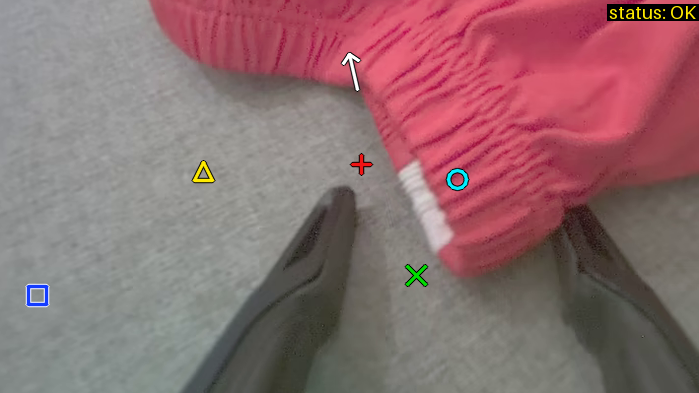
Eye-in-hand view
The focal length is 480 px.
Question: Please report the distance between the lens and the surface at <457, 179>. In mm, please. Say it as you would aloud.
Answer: Eighty-six millimetres.

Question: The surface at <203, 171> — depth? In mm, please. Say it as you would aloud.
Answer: One hundred twenty millimetres.

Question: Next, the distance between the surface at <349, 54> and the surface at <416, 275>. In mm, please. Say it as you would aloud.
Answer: Fifty-seven millimetres.

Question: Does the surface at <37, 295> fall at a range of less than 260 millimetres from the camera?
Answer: Yes.

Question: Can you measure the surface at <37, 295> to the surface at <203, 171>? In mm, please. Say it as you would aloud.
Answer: Thirty-nine millimetres.

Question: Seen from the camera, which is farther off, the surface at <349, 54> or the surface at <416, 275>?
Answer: The surface at <349, 54>.

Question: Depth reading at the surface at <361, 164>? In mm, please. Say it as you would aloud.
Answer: One hundred thirteen millimetres.

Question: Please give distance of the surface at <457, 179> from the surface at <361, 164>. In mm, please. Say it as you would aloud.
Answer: Thirty-two millimetres.

